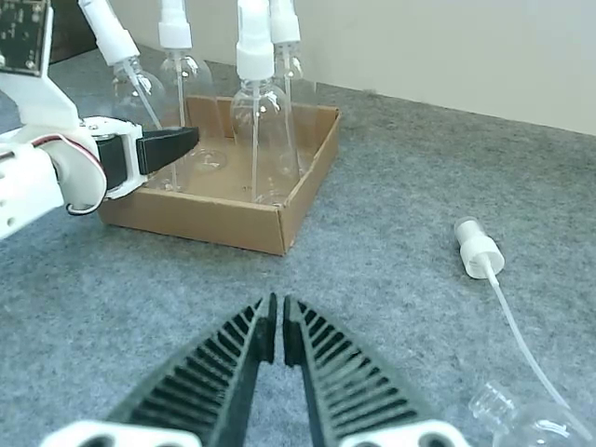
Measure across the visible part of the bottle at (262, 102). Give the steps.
Actual span ≈ 3.6 cm
Edge pixels: (231, 107), (286, 99)
Span in the image = √((286 - 231)² + (107 - 99)²) = 56 px
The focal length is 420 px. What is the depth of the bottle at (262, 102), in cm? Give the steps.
Distance = focal length · actual span / span in the image = 420 · 3.6 / 56 = 27.0 cm
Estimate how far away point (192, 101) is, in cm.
34.0
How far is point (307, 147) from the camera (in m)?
0.38
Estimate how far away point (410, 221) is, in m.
0.31
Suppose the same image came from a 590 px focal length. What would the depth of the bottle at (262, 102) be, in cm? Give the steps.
Distance = focal length · actual span / span in the image = 590 · 3.6 / 56 = 37.9 cm
